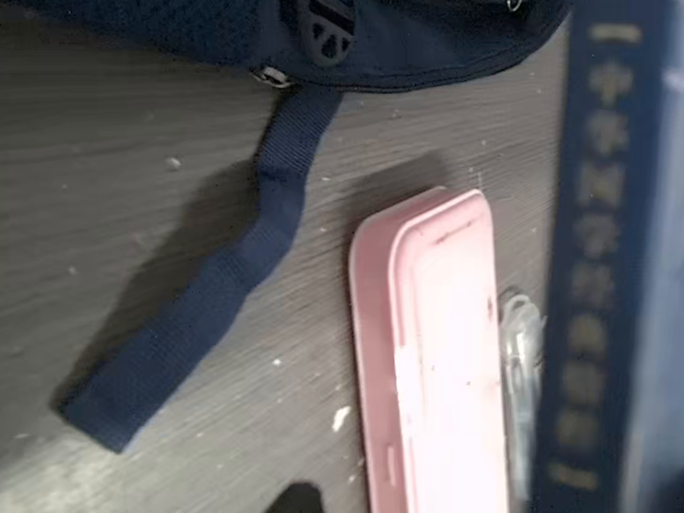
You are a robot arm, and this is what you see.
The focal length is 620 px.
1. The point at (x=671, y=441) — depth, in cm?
6.9 centimeters or so.
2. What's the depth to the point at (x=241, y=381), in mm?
243 millimeters or so.
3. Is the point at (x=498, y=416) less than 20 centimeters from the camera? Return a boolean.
false
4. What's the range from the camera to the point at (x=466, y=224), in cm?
30.1 centimeters.
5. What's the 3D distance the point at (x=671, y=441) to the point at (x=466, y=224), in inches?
~9.3 inches
